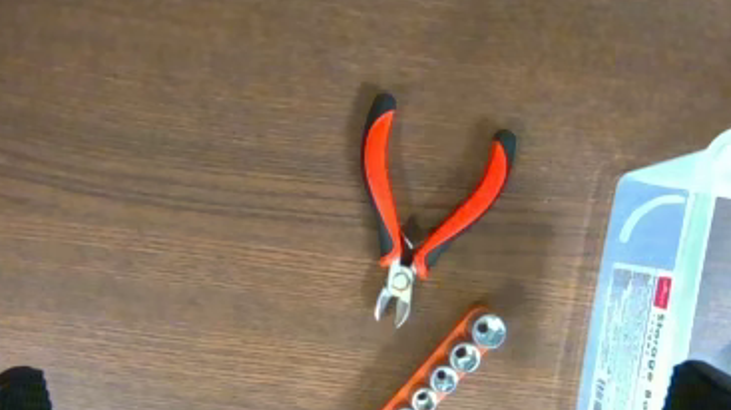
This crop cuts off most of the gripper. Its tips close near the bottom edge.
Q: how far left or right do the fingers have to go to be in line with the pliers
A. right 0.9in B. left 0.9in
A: A
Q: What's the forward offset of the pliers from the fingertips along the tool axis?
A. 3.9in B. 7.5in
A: B
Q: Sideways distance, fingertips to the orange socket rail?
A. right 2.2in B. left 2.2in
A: A
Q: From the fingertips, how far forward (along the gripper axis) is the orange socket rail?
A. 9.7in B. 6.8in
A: B
